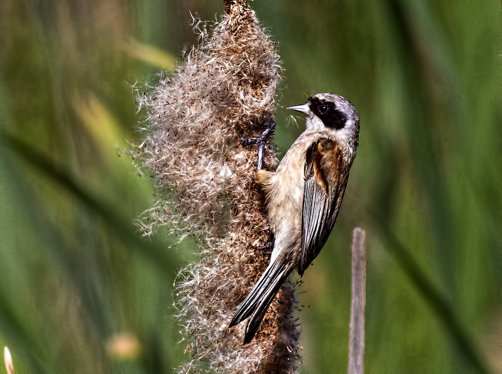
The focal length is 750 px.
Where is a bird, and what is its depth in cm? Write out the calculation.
Location: (302, 198)
Opposite edges: (248, 342), (341, 97)
Span in the image = √((341 - 248)² + (342 - 97)²) = 262 px
True span ≈ 9.9 cm
Depth = focal length × true span / span in the image = 750 × 9.9 / 262 = 28.3 cm
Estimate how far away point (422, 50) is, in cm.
33.5
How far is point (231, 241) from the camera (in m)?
0.256
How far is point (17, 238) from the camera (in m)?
0.318
